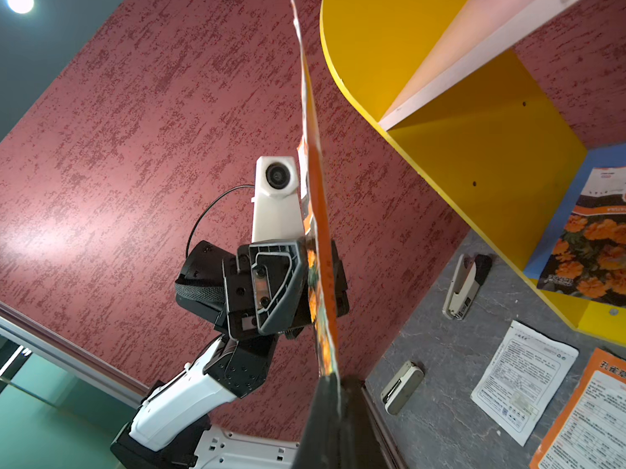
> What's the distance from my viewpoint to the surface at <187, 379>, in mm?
approx. 370 mm
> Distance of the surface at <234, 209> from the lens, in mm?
approx. 697 mm
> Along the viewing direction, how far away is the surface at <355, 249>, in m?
approx. 0.751 m
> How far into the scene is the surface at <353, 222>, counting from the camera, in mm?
approx. 744 mm
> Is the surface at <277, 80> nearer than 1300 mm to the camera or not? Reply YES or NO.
YES
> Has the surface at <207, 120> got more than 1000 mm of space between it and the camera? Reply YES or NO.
NO
